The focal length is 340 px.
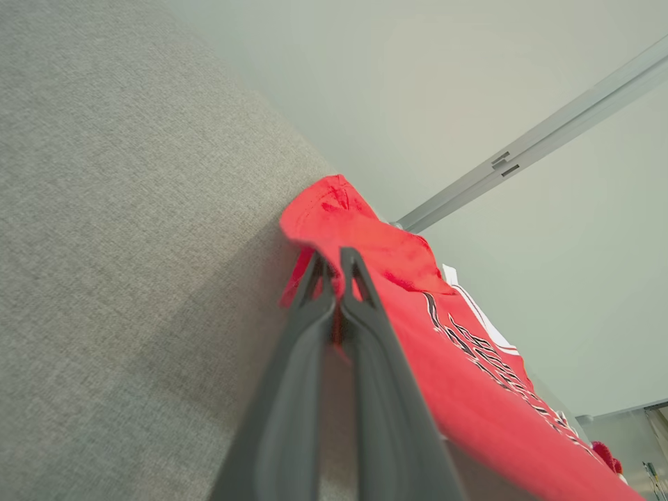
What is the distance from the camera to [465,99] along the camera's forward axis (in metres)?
0.571

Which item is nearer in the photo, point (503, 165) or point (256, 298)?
point (256, 298)

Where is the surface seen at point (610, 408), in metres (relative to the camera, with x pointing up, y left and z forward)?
(-0.482, -0.844, 1.036)

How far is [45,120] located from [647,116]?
0.787 meters

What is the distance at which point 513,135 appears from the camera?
59.5 cm

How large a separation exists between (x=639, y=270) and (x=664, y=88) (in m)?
0.388

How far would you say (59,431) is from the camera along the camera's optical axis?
0.117 meters

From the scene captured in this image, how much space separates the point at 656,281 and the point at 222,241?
0.939 m

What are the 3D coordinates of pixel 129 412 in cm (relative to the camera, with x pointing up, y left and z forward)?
(-6.5, 8.2, 13.4)

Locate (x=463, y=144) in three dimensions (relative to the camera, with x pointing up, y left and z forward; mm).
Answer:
(195, -237, 618)

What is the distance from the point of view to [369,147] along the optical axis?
649 mm

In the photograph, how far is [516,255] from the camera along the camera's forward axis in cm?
75.4

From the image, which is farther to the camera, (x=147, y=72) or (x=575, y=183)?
(x=575, y=183)

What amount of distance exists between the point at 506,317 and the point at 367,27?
740 millimetres

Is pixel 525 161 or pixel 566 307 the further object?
pixel 566 307

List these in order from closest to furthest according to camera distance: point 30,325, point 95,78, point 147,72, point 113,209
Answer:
point 30,325, point 113,209, point 95,78, point 147,72

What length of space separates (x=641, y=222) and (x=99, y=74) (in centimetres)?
88.0

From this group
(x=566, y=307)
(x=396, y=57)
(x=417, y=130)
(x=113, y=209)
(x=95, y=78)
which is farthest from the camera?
(x=566, y=307)

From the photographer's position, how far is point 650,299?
765mm

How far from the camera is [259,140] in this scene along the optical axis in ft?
0.951

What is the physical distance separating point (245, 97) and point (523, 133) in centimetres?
50.4

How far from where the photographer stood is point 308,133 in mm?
648

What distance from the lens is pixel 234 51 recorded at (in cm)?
57.8
